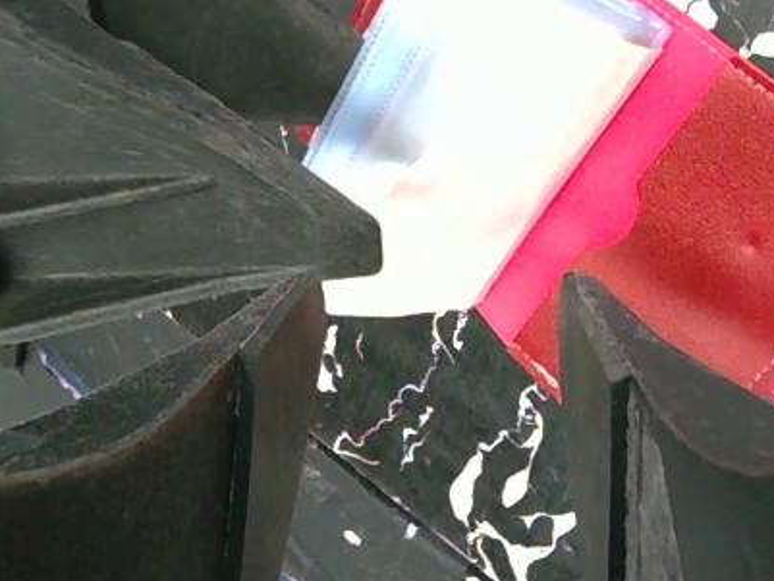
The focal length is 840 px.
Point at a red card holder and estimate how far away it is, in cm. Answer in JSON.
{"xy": [730, 213], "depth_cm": 19.7}
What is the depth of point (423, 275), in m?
0.212
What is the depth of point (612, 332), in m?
0.111
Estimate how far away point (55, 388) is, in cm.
38.2
